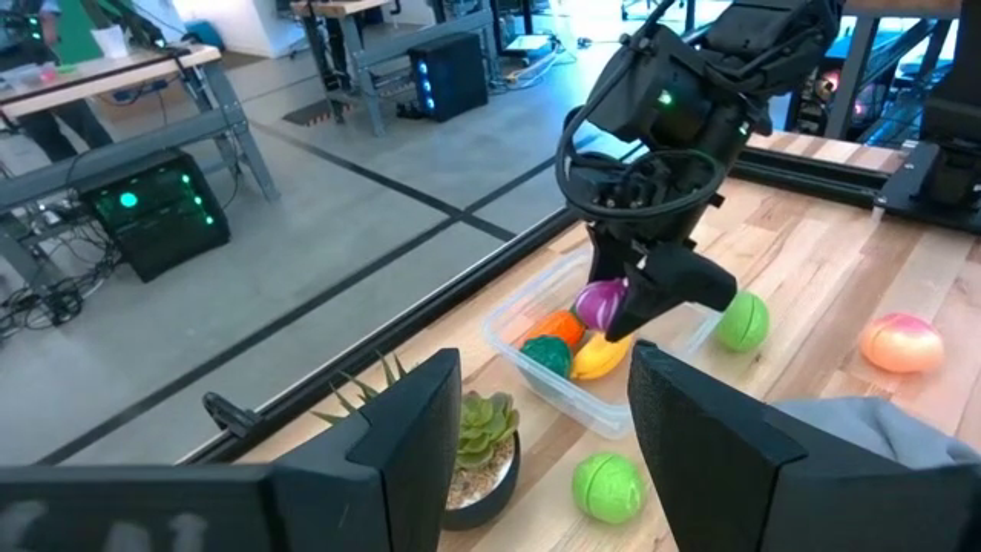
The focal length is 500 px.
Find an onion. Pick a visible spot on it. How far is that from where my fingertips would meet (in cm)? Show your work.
Where the fingertips would meet: at (541, 367), depth ≈ 11.0 cm
Onion: at (603, 304), depth ≈ 42.3 cm
Forward = object depth − fingertip depth = 42.3 − 11.0 = 31.3 cm
Right of the fingertips ≈ 8.2 cm
Down from the fingertips ≈ 0.1 cm
Straight-line distance = √(forward² + right² + down²) = √(31.3² + 8.2² + 0.1²) = 32.4 cm
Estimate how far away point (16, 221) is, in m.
2.258
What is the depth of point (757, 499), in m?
0.061
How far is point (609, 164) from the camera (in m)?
0.398
